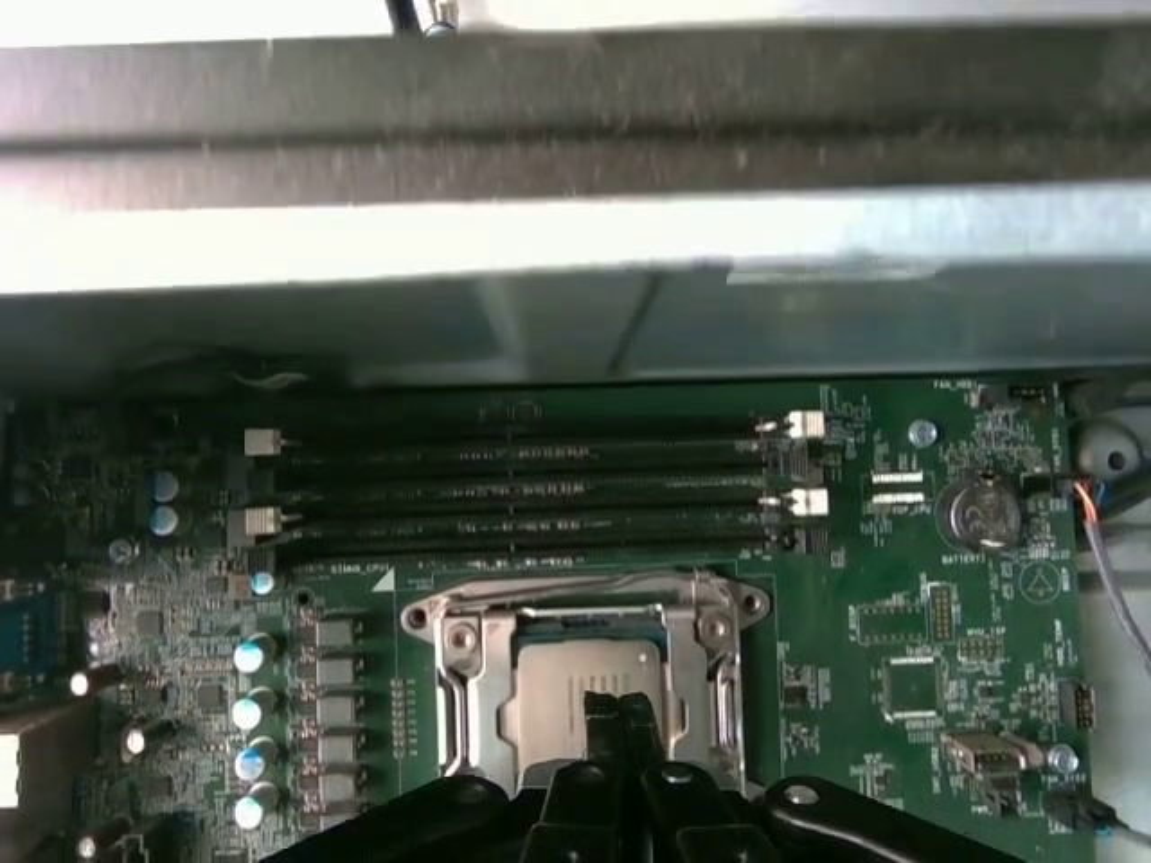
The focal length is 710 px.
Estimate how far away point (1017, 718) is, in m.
0.202
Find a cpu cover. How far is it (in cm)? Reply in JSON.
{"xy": [472, 698], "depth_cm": 19.2}
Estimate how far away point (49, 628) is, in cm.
19.4
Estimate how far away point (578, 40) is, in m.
0.053
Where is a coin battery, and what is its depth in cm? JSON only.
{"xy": [984, 518], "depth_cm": 19.8}
